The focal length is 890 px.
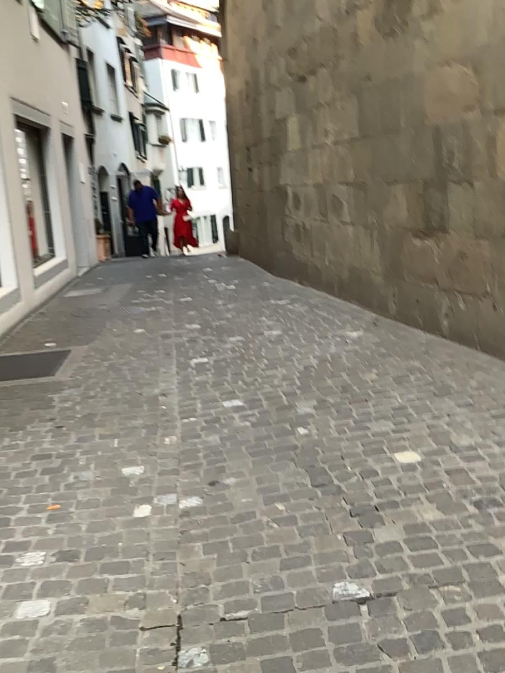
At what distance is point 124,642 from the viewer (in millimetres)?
2469

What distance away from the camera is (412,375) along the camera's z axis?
4.56 metres

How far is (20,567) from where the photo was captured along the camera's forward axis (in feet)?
9.67

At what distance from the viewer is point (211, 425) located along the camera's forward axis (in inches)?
168

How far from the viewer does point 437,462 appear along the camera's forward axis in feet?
11.2

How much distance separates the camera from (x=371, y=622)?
7.91ft

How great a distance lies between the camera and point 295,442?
3866 millimetres

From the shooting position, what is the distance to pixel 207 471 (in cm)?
369

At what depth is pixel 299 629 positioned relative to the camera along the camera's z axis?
2421mm
